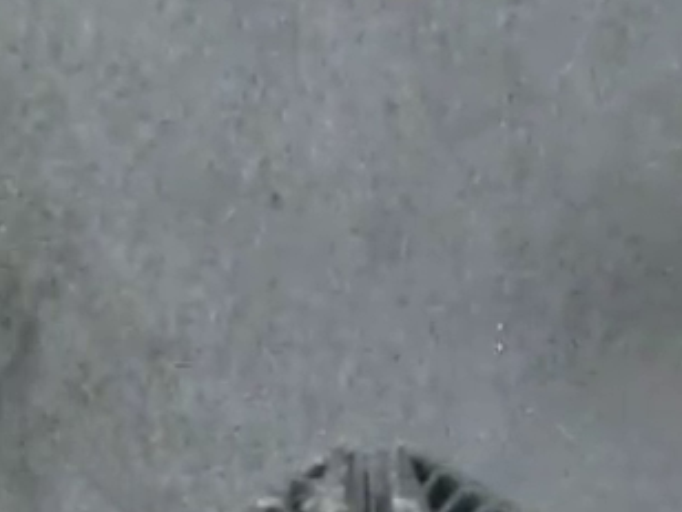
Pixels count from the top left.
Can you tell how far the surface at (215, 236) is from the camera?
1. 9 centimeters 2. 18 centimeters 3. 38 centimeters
2
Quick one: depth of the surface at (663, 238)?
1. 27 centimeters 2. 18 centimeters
2
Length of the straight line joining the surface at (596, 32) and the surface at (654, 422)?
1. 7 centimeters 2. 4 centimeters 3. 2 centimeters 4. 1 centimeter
1
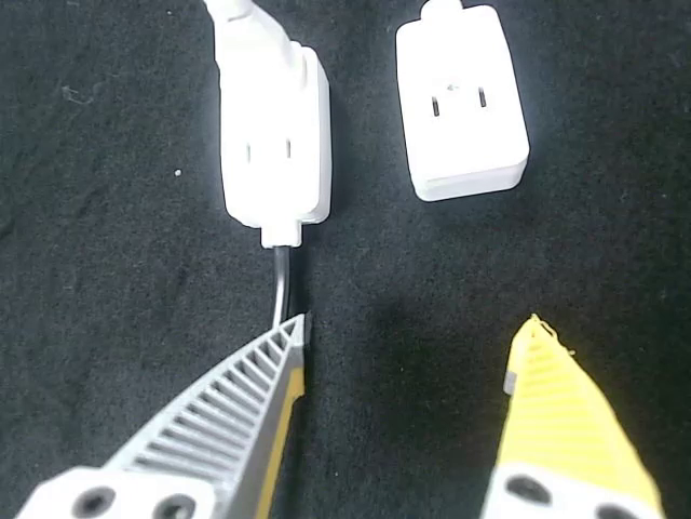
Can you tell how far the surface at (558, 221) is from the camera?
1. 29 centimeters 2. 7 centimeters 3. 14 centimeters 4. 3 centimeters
3
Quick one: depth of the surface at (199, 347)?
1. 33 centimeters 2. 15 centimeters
2
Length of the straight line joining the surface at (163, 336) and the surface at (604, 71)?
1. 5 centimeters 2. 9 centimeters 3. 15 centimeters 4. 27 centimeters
3
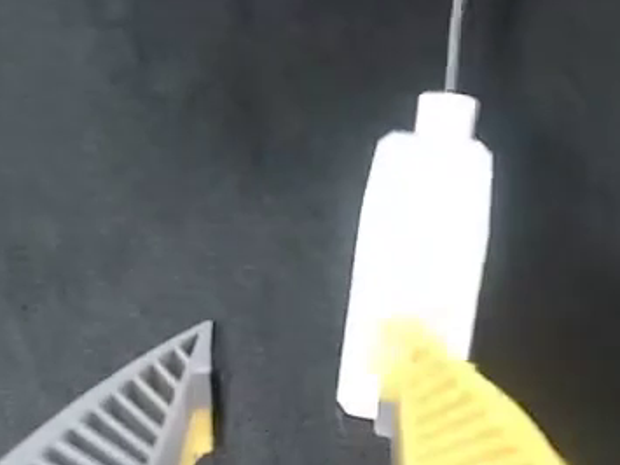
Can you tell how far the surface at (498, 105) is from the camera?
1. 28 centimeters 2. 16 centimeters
2
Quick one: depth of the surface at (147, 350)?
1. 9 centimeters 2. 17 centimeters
2
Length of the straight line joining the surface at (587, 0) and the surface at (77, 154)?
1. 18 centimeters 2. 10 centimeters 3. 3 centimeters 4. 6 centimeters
2
